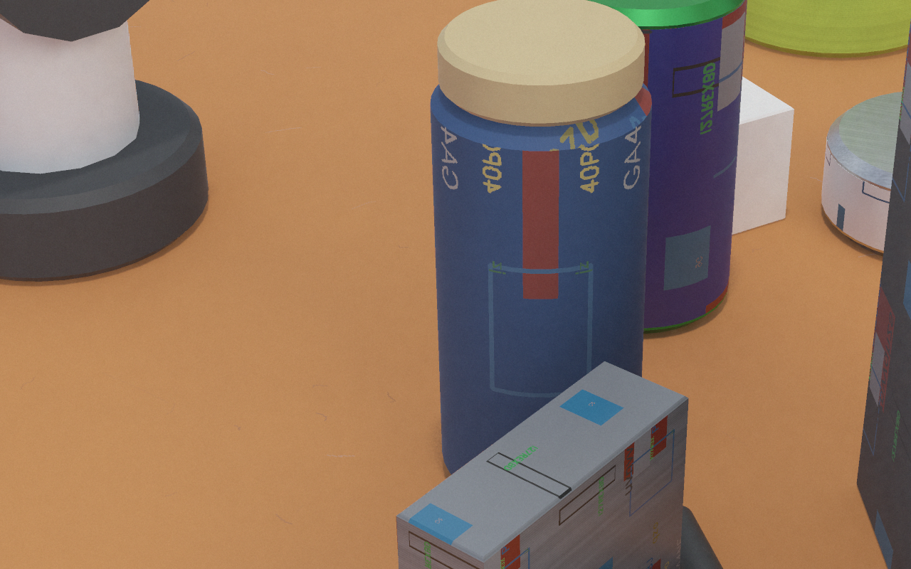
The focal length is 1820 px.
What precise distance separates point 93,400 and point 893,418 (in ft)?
0.86

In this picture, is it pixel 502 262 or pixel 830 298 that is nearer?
pixel 502 262

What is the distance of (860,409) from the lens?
0.60 meters

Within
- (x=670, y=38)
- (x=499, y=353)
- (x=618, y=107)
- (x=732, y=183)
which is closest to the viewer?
(x=618, y=107)

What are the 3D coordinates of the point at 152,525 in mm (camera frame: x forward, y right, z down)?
(554, -92, 73)

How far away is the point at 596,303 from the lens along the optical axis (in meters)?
0.51

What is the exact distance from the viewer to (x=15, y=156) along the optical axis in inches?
26.47

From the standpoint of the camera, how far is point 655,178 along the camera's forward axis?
600mm

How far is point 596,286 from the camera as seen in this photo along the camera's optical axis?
50.9cm

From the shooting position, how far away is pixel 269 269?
0.68 m

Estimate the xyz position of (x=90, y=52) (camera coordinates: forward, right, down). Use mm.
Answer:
(660, -132, -84)

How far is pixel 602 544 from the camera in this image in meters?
0.46

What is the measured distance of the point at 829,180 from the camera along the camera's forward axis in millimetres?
687

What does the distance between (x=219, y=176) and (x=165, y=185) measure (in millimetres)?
66

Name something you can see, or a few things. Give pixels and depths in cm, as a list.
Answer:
- jar (536, 209): 49.2 cm

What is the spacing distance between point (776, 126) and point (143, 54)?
317 millimetres

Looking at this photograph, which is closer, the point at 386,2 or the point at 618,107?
the point at 618,107

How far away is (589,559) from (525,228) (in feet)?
0.30
